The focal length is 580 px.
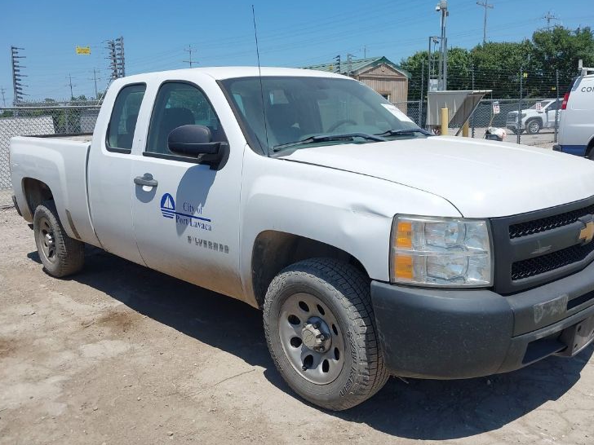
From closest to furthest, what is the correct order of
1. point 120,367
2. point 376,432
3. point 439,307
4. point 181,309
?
point 439,307
point 376,432
point 120,367
point 181,309

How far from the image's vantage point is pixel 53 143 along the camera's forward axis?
5495 mm

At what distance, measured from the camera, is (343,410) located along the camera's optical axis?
3327mm

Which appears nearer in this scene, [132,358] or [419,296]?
[419,296]

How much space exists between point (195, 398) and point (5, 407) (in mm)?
1165

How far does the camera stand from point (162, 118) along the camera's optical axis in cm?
441

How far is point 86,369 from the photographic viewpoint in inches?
159

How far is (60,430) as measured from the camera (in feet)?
10.8

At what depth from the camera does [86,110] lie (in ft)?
41.5

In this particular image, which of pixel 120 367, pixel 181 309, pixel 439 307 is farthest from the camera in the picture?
pixel 181 309

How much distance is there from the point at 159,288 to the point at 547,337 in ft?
12.5

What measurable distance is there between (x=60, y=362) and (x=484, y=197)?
313cm

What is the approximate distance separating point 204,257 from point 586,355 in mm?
2680

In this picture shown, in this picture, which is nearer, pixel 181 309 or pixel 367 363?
pixel 367 363

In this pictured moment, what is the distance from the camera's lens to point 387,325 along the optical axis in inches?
111

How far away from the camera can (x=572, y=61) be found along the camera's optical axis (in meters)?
46.3

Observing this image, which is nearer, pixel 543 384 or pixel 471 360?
pixel 471 360

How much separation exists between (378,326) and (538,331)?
780 mm

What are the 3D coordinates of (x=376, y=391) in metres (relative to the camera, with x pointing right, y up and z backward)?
(0.43, -0.92, -3.15)

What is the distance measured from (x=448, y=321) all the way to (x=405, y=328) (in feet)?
0.68

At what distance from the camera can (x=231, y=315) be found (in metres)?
4.98

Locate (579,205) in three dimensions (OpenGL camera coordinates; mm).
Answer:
(1509, 89, -3119)

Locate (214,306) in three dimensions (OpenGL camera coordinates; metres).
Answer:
(-0.74, -0.74, -5.19)
